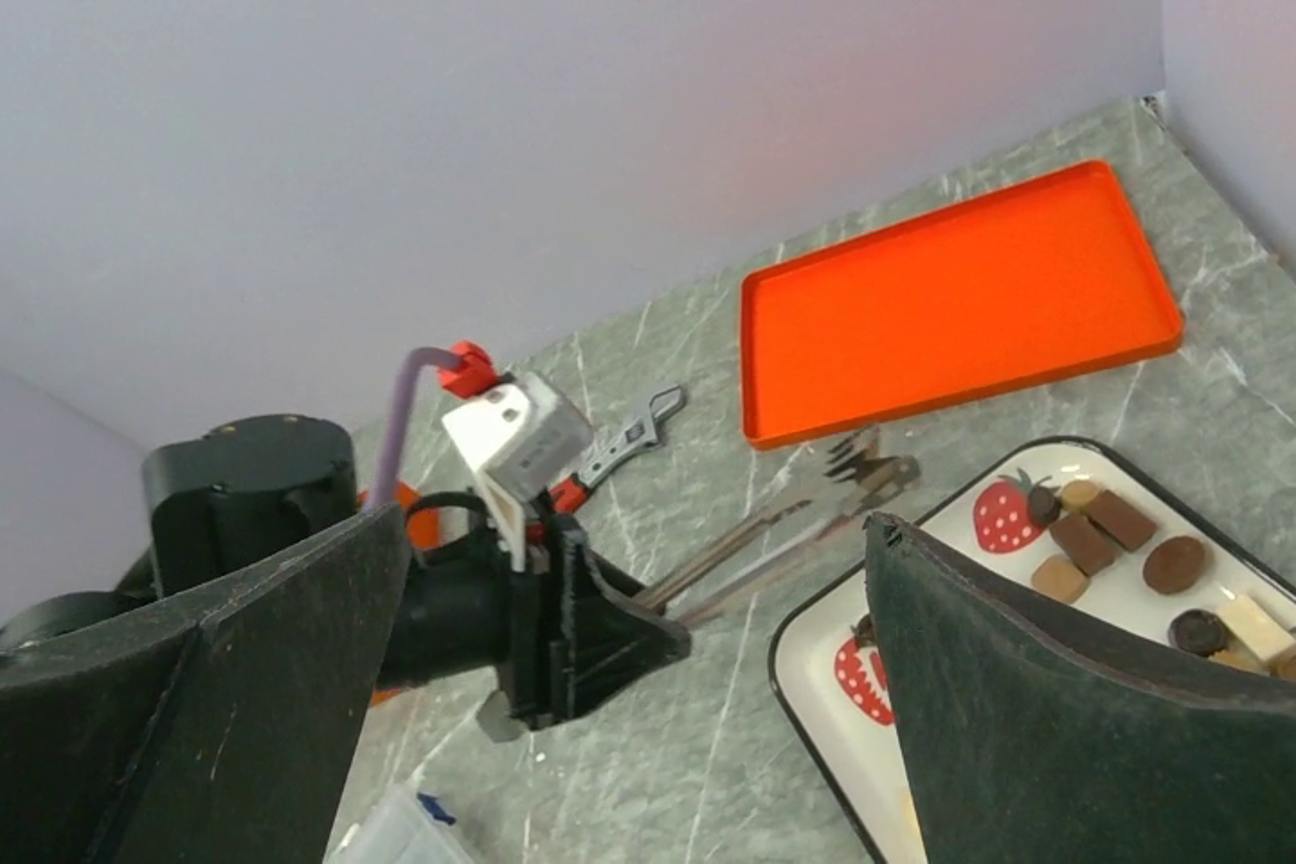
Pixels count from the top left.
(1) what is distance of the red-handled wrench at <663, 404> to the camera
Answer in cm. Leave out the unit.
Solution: 72.0
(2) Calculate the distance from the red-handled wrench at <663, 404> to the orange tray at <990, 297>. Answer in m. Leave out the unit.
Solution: 0.291
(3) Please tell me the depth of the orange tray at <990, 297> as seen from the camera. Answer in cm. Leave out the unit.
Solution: 62.1
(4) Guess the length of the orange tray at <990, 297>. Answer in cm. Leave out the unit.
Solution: 32.5
